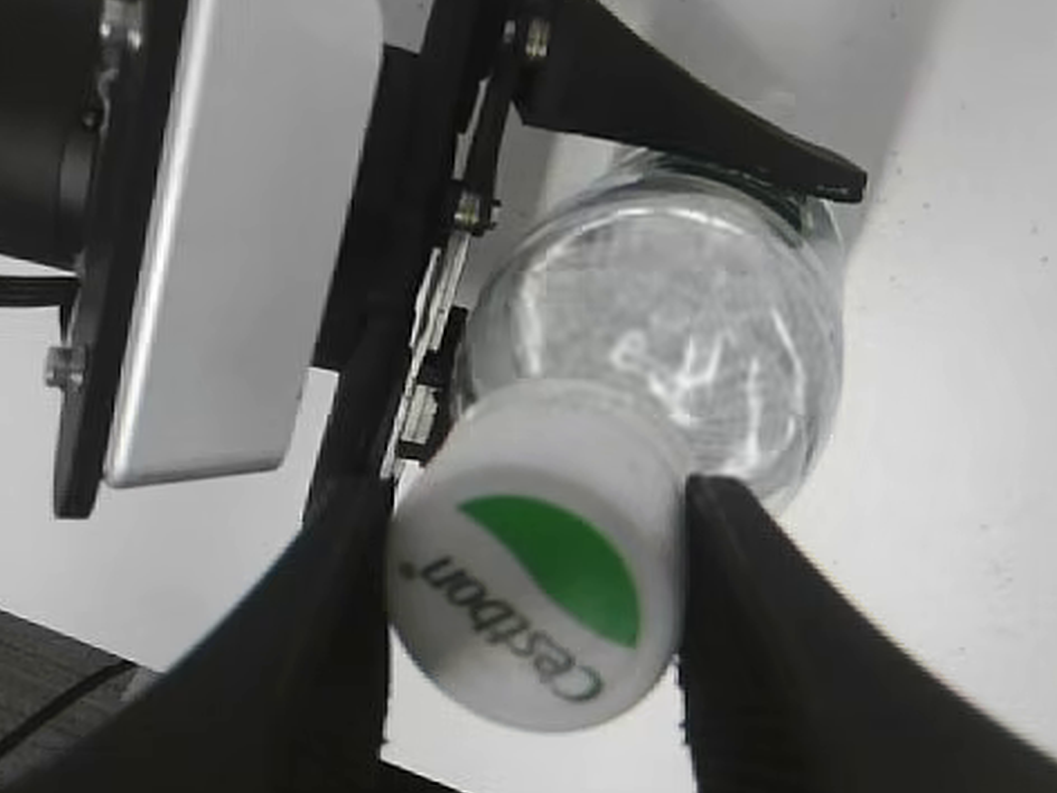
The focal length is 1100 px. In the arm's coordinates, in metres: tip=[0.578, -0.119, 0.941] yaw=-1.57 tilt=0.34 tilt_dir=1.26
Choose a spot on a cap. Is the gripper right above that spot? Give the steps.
Cap: at (536, 592)
Where the gripper would land: (541, 567)
Error right in the picture ~ 0.004 m
Error up in the picture ~ 0.006 m (as if seen from straight overhead; perspective puts the point's pixel below the landing spot)
Picture right, in the arm's axes = (cos(yaw), sin(yaw)) = (cos(-1.57), sin(-1.57)) = (0.001, -1.000)
Picture up, in the arm's axes = (-sin(yaw), cos(yaw)) = (1.000, 0.001)
Move = error right * picture right + error up * picture up = 0.004 * (0.001, -1.000) + 0.006 * (1.000, 0.001) = (0.006, -0.004) m
New position = tip + move = (0.578, -0.119) + (0.006, -0.004) = (0.584, -0.123) m
Distance to move = sqrt(0.006**2 + (-0.004)**2) = 0.007 m
Lined up (within 0.02 m)? 0.007 < 0.02, so yes
